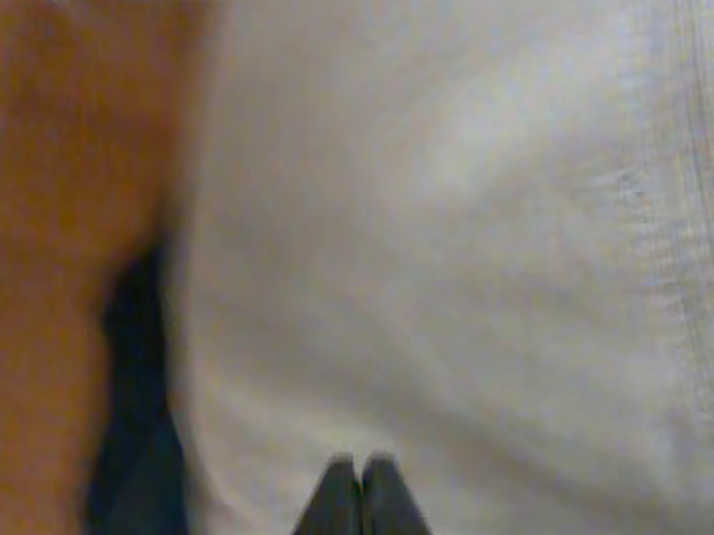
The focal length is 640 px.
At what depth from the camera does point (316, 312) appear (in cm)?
23.3

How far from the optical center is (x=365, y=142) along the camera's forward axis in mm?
237

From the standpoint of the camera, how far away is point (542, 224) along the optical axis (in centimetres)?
20.8

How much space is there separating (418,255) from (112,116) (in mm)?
212

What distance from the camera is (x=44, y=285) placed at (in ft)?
1.075

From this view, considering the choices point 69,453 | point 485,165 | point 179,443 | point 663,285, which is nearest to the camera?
point 663,285

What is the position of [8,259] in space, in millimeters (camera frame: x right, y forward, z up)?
(-185, 340, 4)

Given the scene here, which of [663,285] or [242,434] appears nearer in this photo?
[663,285]

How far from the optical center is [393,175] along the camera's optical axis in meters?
0.230

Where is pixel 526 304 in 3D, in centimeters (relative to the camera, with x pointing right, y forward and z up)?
(5.4, 20.4, -1.2)

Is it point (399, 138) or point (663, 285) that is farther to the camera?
point (399, 138)

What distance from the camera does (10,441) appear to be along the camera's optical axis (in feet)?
1.012

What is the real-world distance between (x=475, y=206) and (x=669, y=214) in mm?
62

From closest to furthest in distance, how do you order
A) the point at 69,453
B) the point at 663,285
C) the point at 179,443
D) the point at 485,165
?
1. the point at 663,285
2. the point at 485,165
3. the point at 179,443
4. the point at 69,453

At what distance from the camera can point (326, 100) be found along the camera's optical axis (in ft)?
0.813

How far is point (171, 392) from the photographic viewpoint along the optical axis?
24.8 cm

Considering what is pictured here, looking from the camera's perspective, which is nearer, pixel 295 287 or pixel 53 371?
pixel 295 287

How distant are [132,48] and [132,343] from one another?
0.178 m

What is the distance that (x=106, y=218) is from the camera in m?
0.326

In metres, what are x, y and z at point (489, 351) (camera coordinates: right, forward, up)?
(0.043, 0.206, -0.027)

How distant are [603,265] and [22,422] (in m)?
0.274

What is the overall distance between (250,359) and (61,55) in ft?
0.799
